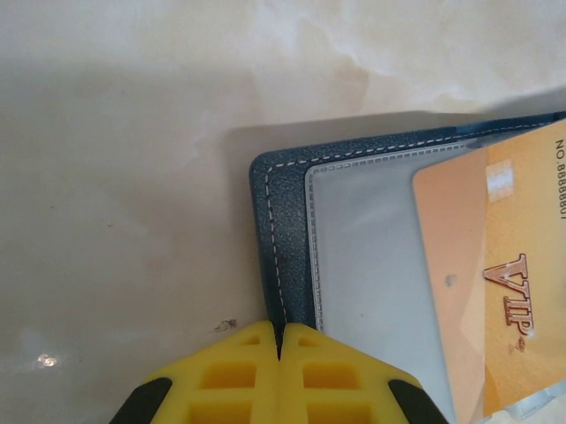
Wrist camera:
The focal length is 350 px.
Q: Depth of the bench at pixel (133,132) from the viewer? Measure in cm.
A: 7.8 cm.
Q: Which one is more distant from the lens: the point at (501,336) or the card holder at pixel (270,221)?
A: The point at (501,336).
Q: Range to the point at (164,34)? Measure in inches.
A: 3.0 in.
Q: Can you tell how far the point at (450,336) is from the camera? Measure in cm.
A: 10.5 cm.
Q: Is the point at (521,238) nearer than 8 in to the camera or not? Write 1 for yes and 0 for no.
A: 1
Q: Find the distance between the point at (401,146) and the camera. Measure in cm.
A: 9.3 cm.
